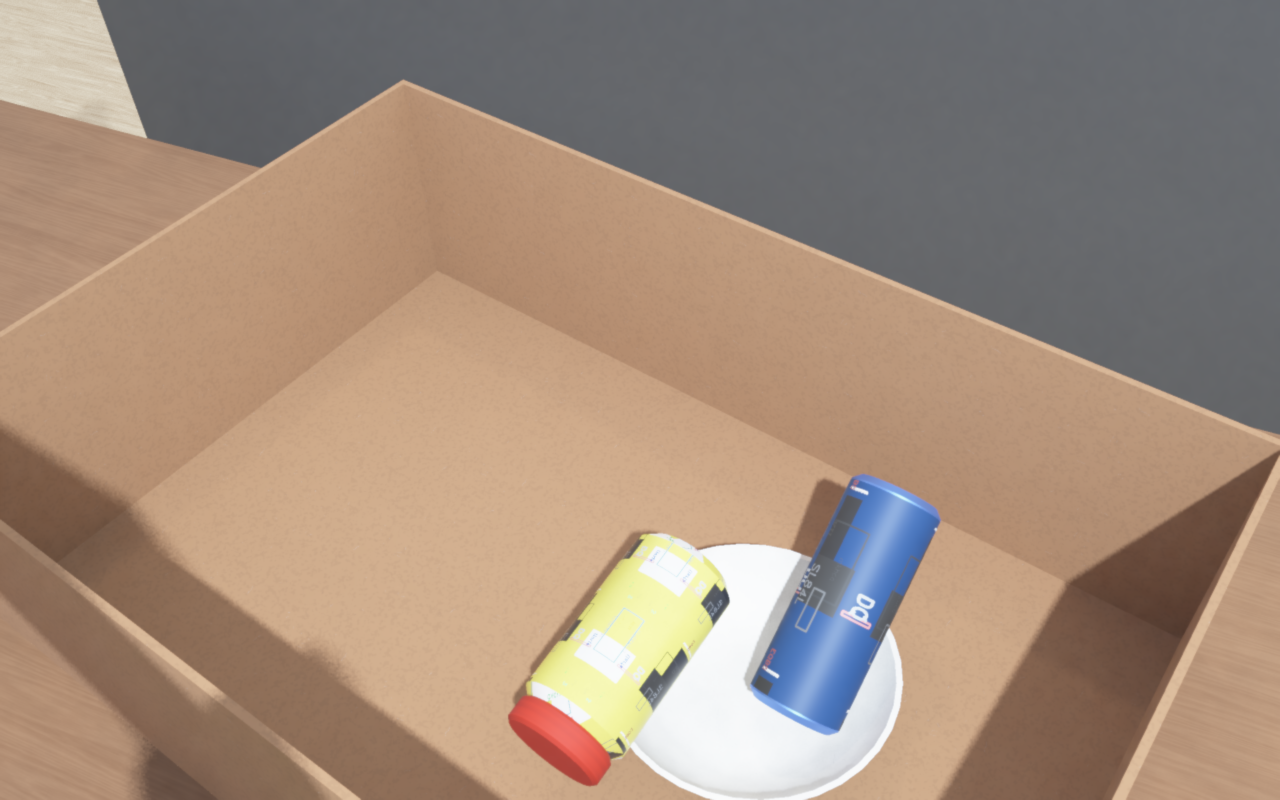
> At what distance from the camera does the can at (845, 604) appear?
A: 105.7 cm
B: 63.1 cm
B: 63.1 cm
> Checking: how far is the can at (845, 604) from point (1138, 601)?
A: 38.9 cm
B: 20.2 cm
B: 20.2 cm
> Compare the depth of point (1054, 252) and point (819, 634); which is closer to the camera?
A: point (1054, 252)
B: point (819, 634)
B: point (819, 634)
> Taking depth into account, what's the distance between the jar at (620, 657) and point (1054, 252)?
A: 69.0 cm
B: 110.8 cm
A: 69.0 cm
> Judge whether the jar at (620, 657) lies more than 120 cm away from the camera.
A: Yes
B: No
B: No
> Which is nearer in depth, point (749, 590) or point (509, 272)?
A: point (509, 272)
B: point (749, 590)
B: point (749, 590)
